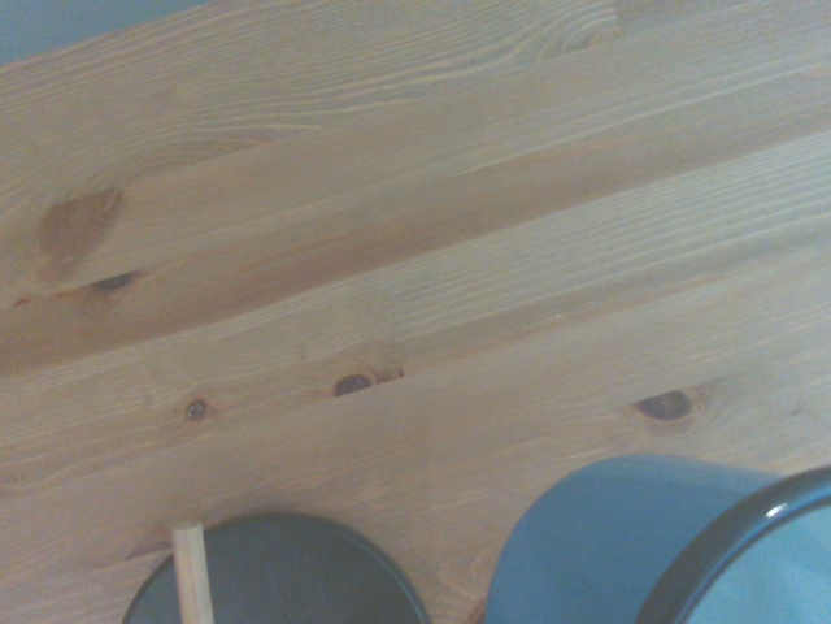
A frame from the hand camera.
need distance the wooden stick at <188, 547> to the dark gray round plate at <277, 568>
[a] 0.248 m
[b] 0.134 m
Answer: b
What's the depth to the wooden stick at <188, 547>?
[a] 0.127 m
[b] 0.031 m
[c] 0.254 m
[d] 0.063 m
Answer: c
